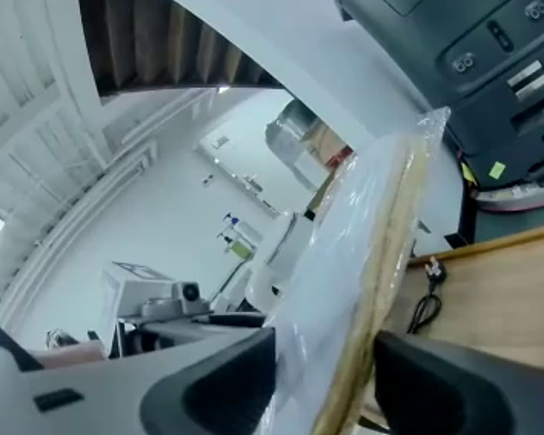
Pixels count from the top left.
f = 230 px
> Which object, the spot at pixel column 266, row 174 or the spot at pixel column 157, row 223, has more distance to the camera? Reply in plain English.
It's the spot at pixel column 266, row 174.
> Range to the spot at pixel column 195, row 243? Reply in plain English.
Its depth is about 3.21 m.
> depth check: the spot at pixel column 154, row 259 vs the spot at pixel column 255, row 162, which is farther
Reply in plain English.
Looks like the spot at pixel column 255, row 162.
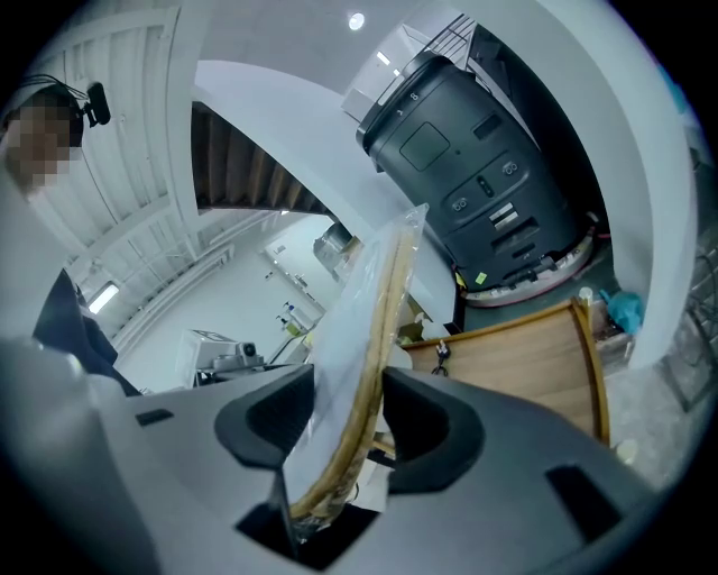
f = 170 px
> Which object, the spot at pixel column 288, row 286 or the spot at pixel column 211, row 262, has more distance to the camera? Reply in plain English.
It's the spot at pixel column 288, row 286.
> Range to the spot at pixel column 214, row 204? Reply in plain English.
Its depth is about 1.71 m.
> depth check: the spot at pixel column 438, row 291 vs the spot at pixel column 296, row 209, which is farther
Reply in plain English.
Looks like the spot at pixel column 296, row 209.
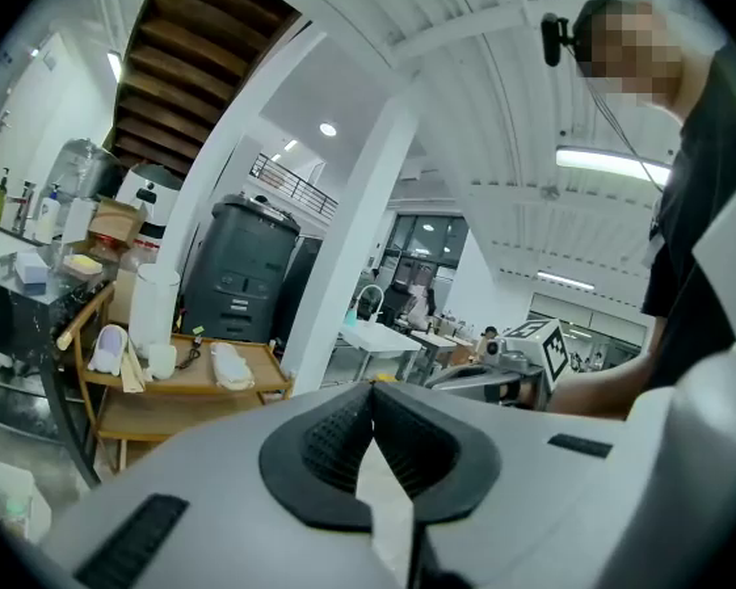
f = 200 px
> Which object, the spot at pixel column 299, row 374 or the spot at pixel column 501, row 394, has more distance to the camera? Reply in plain English.
It's the spot at pixel column 299, row 374.
> Range to the spot at pixel column 518, row 248? Reply in plain English.
Its depth is about 3.39 m.
> depth check: the spot at pixel column 552, row 273 vs the spot at pixel column 193, row 280, which is farther
Reply in plain English.
Looks like the spot at pixel column 552, row 273.
